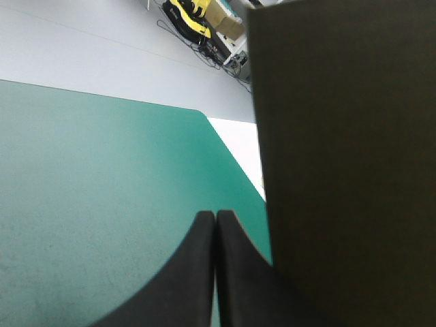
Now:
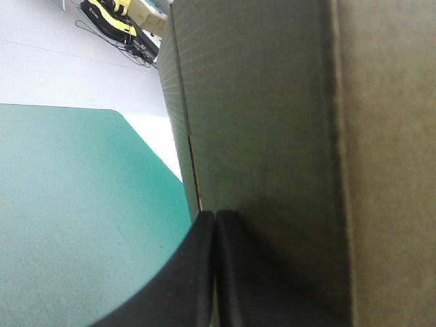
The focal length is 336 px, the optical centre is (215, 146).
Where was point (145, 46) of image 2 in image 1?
[217, 48]
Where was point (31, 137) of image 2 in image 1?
[136, 130]
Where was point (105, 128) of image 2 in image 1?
[193, 127]
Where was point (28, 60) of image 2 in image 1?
[115, 55]
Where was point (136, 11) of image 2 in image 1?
[213, 13]
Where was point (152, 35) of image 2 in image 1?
[225, 37]
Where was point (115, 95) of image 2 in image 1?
[186, 93]
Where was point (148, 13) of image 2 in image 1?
[224, 16]
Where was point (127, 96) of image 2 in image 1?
[197, 95]
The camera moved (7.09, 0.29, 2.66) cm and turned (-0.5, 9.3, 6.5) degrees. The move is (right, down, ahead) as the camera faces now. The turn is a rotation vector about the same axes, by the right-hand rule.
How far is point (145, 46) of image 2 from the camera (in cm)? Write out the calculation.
Match in image 1: (217, 48)
Lens distortion: small
Without the rotation = (217, 48) rotated by (0.5, -9.3, -6.5) degrees = (151, 47)
Parallax in x = 151 - 145 = 6 px, too small to triangulate
Depth by eye: about 449.0 cm
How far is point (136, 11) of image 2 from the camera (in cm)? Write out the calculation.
Match in image 1: (213, 13)
Lens distortion: small
Without the rotation = (213, 13) rotated by (0.5, -9.3, -6.5) degrees = (142, 11)
Parallax in x = 142 - 136 = 6 px, too small to triangulate
Depth by eye: about 446.4 cm
